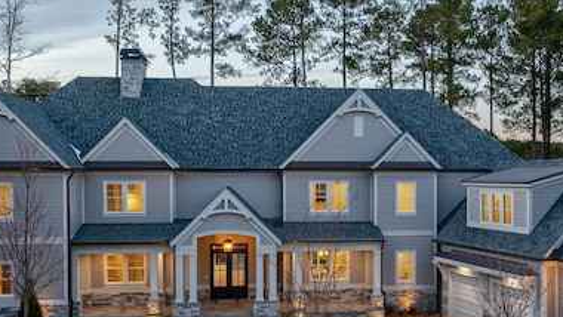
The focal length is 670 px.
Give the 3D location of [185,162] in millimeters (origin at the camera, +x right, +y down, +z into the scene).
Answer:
(-3632, 159, 26076)

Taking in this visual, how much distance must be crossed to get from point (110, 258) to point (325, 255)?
7.97 metres

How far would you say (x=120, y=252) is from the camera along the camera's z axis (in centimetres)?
2418

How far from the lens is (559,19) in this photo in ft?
111

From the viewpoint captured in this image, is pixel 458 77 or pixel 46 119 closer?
pixel 46 119

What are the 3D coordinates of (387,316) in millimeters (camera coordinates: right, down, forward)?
(3951, 5892, 24583)

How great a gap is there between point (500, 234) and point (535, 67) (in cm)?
2137

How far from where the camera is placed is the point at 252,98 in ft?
95.9

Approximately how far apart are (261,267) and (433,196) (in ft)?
23.7

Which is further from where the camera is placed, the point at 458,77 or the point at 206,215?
the point at 458,77

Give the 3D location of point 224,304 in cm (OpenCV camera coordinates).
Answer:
(-215, 554, 2544)

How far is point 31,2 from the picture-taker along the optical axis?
3428 cm

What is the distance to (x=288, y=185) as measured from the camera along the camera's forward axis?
25865mm

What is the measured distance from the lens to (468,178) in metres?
26.4

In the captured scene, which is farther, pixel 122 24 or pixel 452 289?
pixel 122 24

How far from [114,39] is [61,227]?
1843 centimetres

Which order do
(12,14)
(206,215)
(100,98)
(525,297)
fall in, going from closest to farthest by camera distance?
(525,297)
(206,215)
(100,98)
(12,14)

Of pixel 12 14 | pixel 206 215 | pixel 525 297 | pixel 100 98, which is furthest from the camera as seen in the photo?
pixel 12 14

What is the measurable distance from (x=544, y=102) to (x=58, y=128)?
2770 centimetres

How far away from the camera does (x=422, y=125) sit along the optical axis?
2870cm

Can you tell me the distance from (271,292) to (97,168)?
7.82 m

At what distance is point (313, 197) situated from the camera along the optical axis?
2591cm

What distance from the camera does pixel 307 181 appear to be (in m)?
25.9
